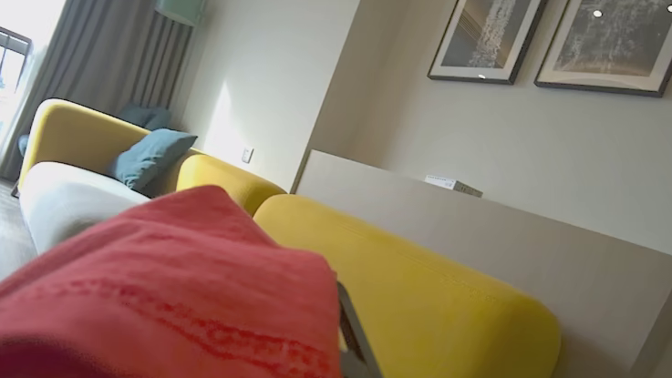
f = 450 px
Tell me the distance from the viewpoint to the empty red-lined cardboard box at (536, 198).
There isn't an empty red-lined cardboard box in this view.
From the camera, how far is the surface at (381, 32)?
Approximately 7.1 ft.
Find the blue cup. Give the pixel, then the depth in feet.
I can't tell, because I don't see any blue cup.
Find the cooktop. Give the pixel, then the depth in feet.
I don't see any cooktop in this image.
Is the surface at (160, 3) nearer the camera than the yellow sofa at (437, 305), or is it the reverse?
The yellow sofa at (437, 305) is closer to the camera.
